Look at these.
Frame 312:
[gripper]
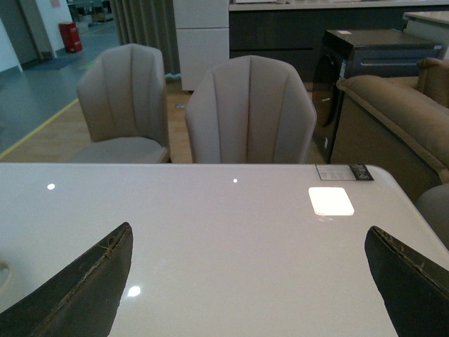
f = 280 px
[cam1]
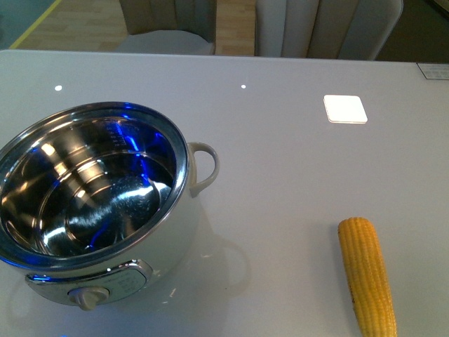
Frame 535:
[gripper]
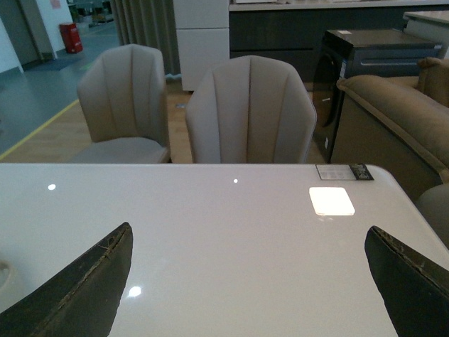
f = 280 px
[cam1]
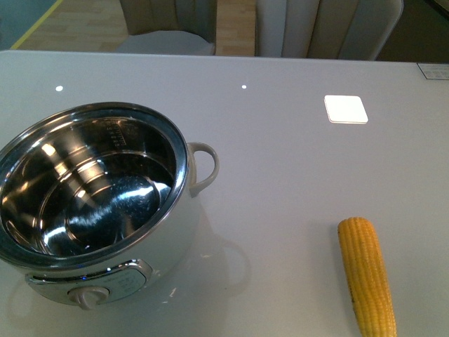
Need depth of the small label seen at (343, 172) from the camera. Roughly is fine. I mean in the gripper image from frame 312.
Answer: Approx. 789 mm.
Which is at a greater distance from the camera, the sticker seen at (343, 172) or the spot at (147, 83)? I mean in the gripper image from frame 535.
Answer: The spot at (147, 83).
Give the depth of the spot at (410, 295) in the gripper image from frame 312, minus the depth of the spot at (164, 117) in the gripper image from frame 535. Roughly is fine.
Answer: -1288 mm.
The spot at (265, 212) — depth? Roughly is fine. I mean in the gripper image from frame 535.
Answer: Approx. 654 mm.
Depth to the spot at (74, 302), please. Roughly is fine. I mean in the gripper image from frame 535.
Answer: Approx. 67 mm.
